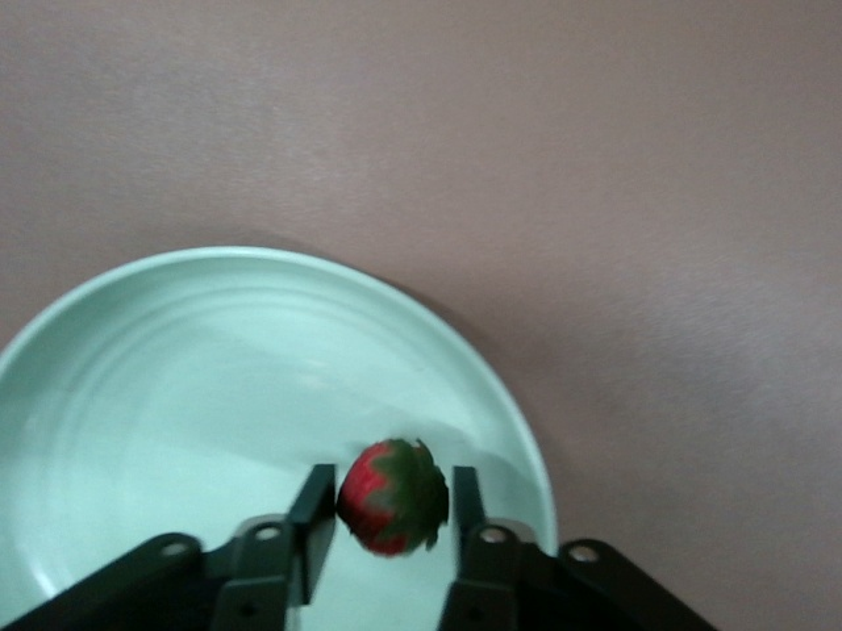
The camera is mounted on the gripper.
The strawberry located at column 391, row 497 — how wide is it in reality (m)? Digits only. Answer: 0.031
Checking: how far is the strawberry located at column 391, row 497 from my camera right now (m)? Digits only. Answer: 0.136
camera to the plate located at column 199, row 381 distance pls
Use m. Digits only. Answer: 0.177
